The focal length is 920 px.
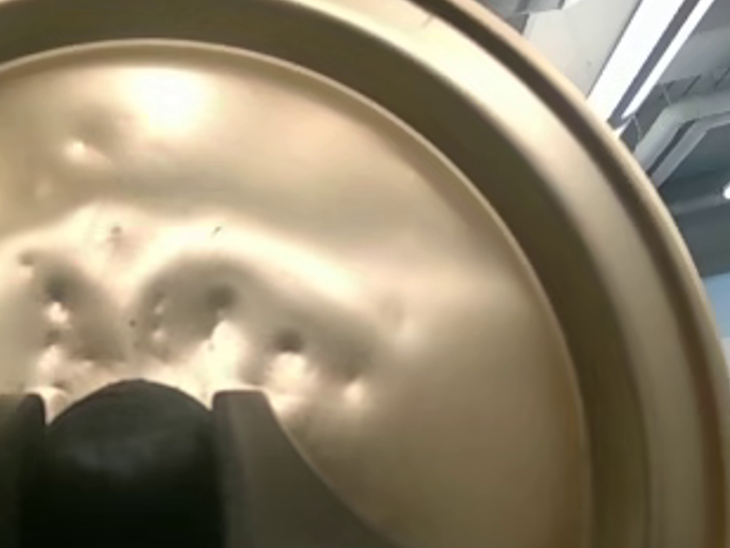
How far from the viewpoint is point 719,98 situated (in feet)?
13.488

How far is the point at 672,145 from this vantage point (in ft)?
14.468

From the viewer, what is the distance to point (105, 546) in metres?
0.116

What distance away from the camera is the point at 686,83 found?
13.282 ft

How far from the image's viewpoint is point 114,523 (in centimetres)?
11.6
